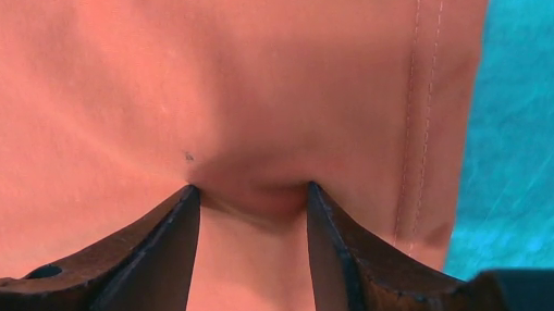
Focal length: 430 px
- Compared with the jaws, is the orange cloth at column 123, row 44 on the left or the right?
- left
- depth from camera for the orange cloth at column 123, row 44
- approximately 0.133 m
